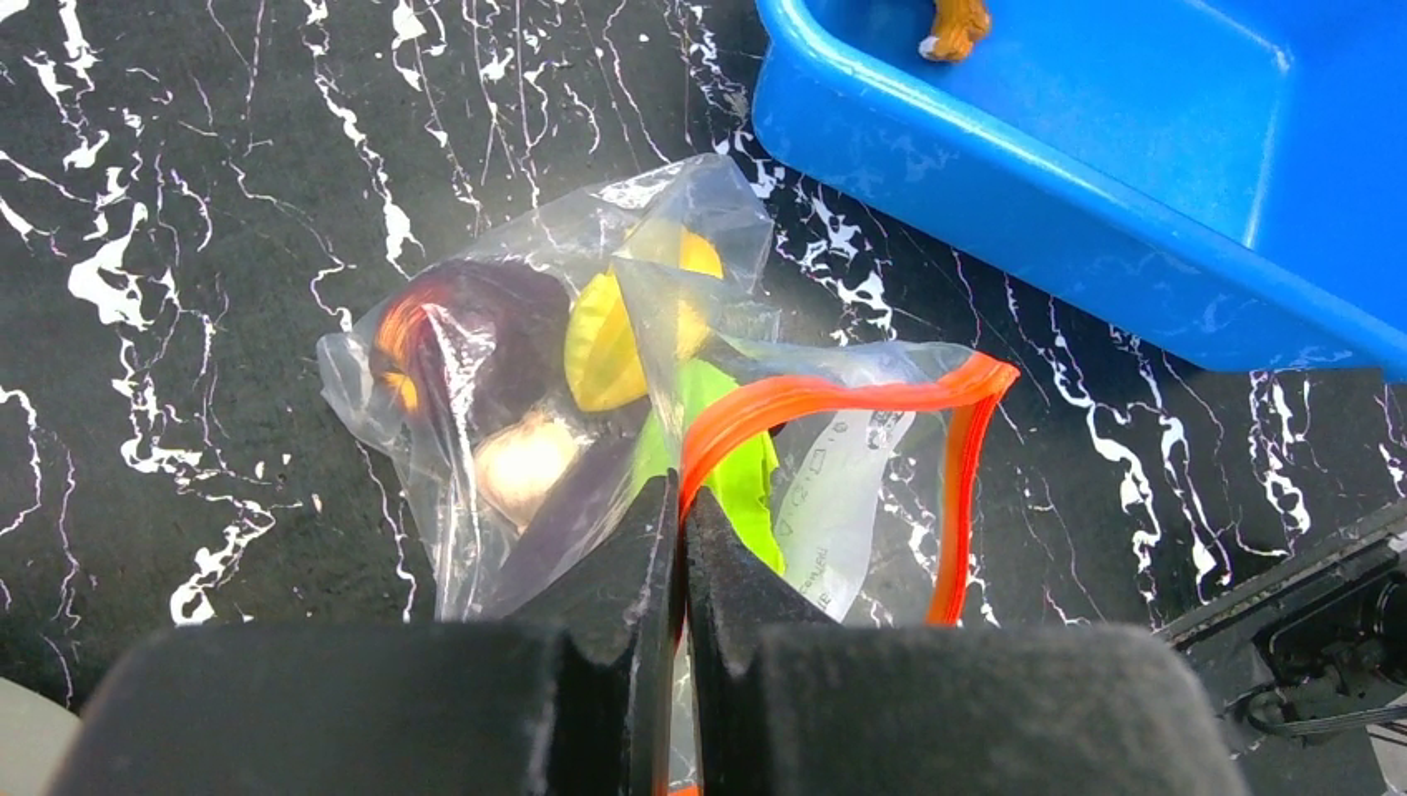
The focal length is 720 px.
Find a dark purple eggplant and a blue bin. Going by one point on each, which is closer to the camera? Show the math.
Dark purple eggplant: pixel (472, 327), depth ≈ 33.4 cm
Blue bin: pixel (1150, 153), depth ≈ 44.7 cm
Depths: 33.4 < 44.7
Answer: dark purple eggplant
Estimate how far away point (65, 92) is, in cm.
32.1
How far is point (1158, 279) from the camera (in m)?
0.342
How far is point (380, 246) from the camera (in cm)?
34.2
